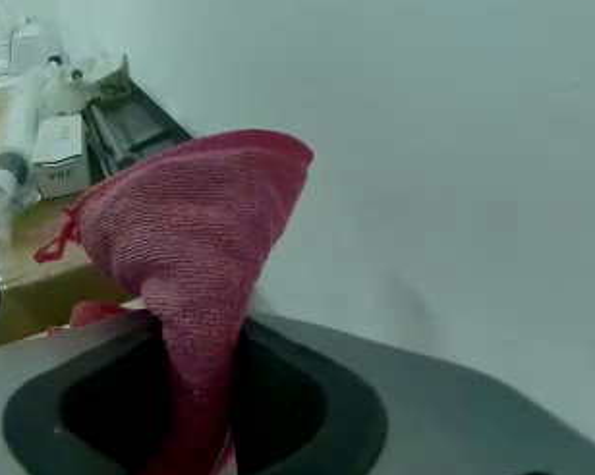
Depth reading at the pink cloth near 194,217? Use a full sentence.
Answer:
From the viewpoint of this photo, the pink cloth near 194,217 is 93 mm away.
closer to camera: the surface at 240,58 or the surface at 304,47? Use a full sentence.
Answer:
Of the two, the surface at 240,58 and the surface at 304,47, the one nearest the camera is the surface at 304,47.
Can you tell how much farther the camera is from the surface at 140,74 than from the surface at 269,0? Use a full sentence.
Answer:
The surface at 140,74 sits deeper in the scene than the surface at 269,0, by 203 mm.
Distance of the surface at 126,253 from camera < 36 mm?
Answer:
no
